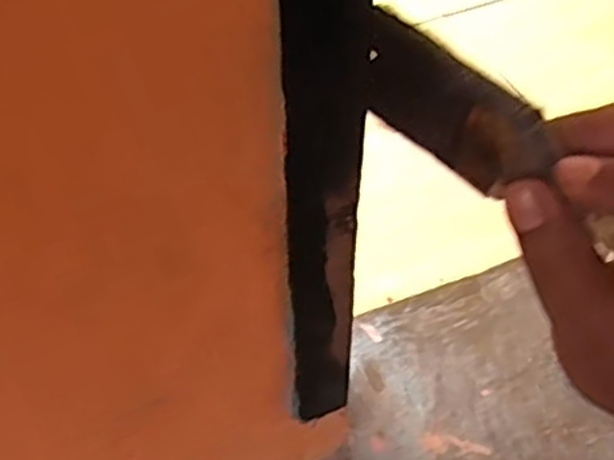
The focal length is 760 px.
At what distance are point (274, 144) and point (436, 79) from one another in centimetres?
10.0

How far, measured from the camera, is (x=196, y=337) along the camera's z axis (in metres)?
0.43

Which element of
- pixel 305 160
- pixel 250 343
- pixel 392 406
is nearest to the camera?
pixel 305 160

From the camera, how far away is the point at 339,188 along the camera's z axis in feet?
1.28

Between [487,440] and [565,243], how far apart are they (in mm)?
418

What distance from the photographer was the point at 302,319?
1.530ft

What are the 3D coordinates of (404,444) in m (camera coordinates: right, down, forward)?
(0.080, 0.178, 0.637)

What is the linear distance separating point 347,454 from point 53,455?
268 millimetres

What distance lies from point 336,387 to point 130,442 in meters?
0.16

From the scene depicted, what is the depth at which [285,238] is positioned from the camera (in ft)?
1.31

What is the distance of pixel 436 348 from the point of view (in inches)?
26.89

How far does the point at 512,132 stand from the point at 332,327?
0.25 m

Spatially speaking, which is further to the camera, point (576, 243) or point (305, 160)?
point (305, 160)

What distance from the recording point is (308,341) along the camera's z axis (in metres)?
0.49

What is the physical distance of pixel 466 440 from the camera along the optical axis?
633 mm

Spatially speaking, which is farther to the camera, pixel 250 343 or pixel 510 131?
pixel 250 343

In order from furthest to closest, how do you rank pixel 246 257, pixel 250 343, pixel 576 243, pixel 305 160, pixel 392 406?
1. pixel 392 406
2. pixel 250 343
3. pixel 246 257
4. pixel 305 160
5. pixel 576 243

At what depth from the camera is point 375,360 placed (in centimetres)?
68.7

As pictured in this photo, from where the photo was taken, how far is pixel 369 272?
0.79 metres

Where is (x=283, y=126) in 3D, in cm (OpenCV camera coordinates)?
(-1.1, -4.6, 34.0)

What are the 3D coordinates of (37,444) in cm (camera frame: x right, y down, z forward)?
(-15.5, 12.4, 43.0)

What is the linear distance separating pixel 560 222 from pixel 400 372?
0.45 m

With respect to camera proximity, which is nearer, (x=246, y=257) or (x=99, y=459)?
(x=246, y=257)
